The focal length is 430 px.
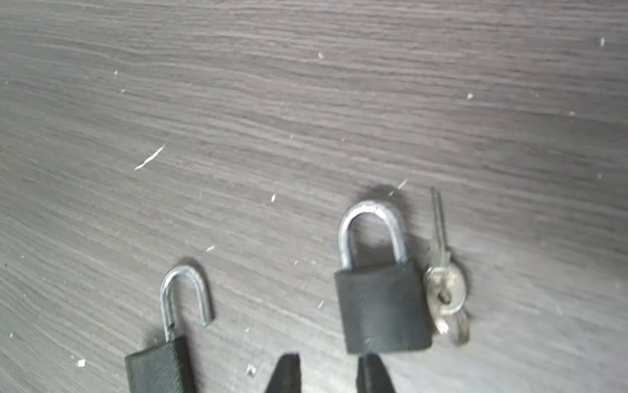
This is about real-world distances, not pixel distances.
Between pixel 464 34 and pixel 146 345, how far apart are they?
0.208 metres

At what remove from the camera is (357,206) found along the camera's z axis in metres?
0.170

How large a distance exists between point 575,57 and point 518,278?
72mm

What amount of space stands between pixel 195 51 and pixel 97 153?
0.289 feet

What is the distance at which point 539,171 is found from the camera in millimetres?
144

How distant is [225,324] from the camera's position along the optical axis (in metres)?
0.213

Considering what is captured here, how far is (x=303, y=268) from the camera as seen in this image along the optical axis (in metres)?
0.192

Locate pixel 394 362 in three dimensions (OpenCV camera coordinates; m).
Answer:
(0.031, 0.057, 0.172)

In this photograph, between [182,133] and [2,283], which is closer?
[182,133]

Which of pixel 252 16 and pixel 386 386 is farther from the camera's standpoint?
pixel 252 16

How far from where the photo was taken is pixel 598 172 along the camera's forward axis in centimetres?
13.6

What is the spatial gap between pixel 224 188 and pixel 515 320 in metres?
0.135

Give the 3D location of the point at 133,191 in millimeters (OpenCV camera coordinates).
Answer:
(-99, -4, 245)

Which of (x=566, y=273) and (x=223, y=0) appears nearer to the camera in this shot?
(x=566, y=273)

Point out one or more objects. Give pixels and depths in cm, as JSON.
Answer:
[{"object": "loose silver key", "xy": [443, 284], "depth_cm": 16.1}]

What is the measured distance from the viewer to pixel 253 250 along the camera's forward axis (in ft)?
0.672

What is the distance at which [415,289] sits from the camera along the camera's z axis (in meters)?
0.158

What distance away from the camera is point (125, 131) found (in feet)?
0.813
